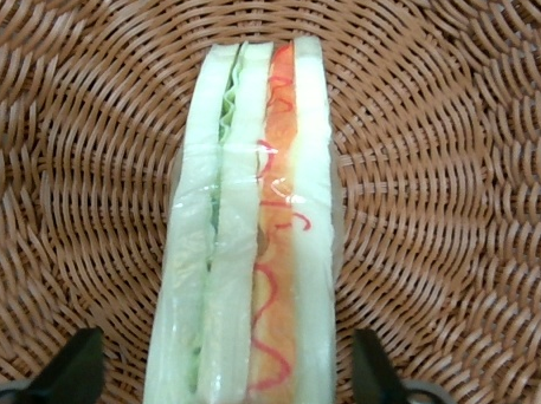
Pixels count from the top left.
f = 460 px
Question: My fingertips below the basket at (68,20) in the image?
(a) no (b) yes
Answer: (b) yes

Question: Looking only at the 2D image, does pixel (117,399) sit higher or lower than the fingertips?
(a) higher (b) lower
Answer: (b) lower

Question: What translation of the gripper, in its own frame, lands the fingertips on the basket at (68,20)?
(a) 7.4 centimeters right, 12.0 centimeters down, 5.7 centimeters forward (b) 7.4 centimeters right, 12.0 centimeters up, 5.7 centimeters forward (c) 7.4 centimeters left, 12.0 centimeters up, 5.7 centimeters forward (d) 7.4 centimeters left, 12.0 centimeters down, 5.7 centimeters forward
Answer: (c) 7.4 centimeters left, 12.0 centimeters up, 5.7 centimeters forward

